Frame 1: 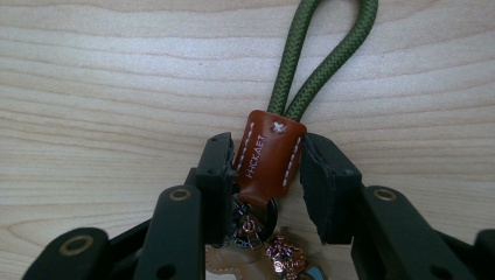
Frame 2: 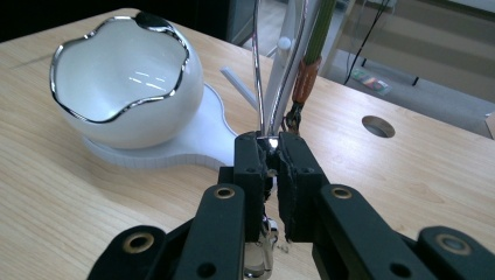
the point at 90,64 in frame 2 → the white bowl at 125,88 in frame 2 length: 3.9 centimeters
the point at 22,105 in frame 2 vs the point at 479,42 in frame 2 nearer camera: the point at 22,105 in frame 2
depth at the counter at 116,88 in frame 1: 12.0 centimeters
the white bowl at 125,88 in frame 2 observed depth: 28.0 centimeters
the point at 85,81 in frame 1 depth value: 12.1 centimeters
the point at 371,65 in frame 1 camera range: 10.8 centimeters
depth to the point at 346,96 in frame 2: 42.3 centimeters
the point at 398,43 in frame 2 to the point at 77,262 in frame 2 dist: 150.2 centimeters
